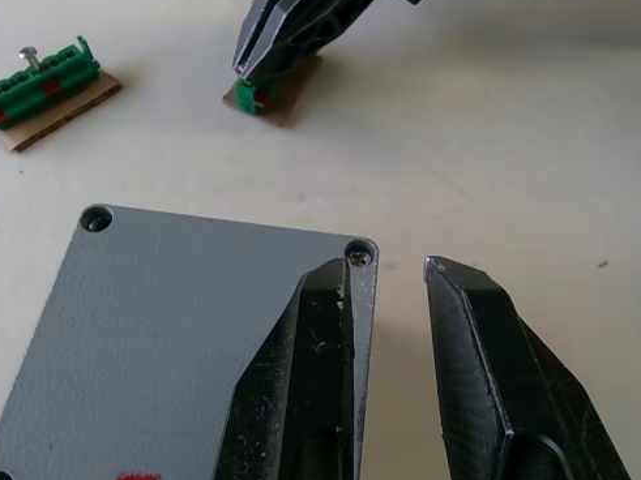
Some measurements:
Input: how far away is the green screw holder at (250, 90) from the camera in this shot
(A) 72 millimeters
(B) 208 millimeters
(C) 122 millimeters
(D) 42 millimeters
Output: B
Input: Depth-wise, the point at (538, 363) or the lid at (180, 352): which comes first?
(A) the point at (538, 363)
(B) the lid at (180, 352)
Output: A
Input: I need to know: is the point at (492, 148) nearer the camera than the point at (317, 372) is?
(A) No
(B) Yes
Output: A
